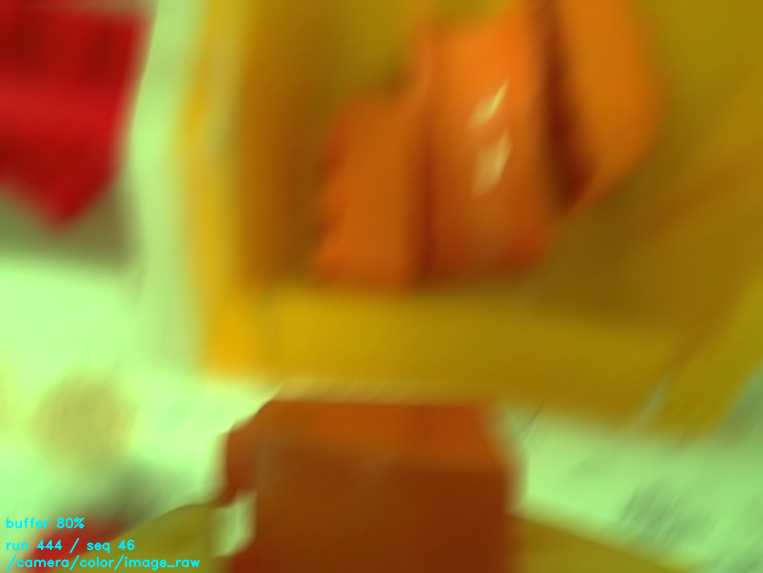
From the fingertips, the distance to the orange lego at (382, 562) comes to 2.8 centimetres.
